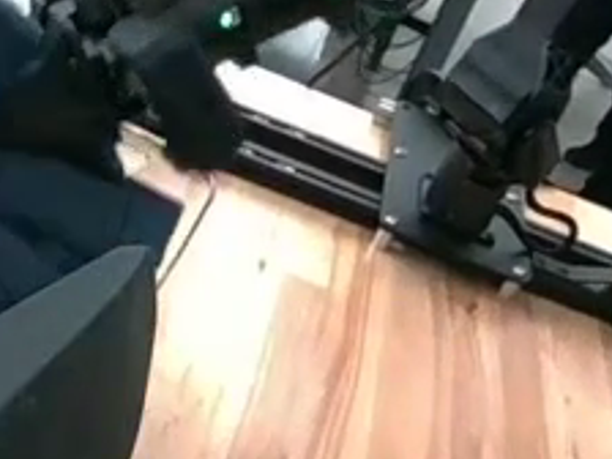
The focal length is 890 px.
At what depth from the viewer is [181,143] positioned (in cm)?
37.0

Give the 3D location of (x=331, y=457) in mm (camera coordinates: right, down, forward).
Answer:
(16, 133, 538)

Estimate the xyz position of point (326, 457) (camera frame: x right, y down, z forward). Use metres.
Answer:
(0.012, 0.133, 0.536)

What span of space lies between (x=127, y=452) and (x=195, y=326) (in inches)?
19.26

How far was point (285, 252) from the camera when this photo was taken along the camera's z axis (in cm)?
67.8

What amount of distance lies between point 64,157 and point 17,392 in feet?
1.197

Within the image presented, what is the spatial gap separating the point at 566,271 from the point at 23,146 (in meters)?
0.497

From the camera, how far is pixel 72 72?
388mm

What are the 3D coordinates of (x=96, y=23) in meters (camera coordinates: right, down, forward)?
(-0.091, -0.090, 0.381)

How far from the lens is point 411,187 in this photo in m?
0.753

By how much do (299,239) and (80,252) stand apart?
0.292 meters

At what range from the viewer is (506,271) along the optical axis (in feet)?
2.361

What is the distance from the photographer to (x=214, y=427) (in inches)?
20.61

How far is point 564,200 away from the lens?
0.864 metres

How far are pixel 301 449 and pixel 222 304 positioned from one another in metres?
0.121

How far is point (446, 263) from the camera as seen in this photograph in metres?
0.739

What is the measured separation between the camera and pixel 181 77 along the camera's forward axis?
36.1 cm
